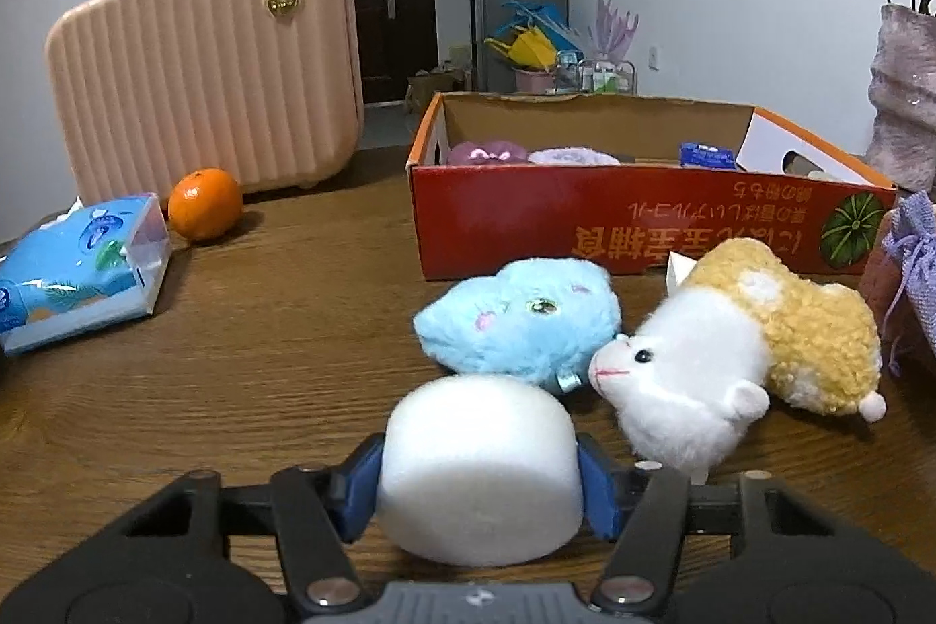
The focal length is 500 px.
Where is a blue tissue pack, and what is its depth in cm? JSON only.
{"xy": [90, 270], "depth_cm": 24.1}
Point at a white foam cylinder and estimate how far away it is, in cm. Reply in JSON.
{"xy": [479, 471], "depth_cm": 11.8}
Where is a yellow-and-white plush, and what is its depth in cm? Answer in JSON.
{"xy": [819, 331], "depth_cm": 16.9}
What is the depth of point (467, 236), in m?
0.275
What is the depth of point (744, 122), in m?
0.442
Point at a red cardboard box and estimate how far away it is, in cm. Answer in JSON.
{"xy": [479, 218], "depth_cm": 26.8}
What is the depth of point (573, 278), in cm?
22.0
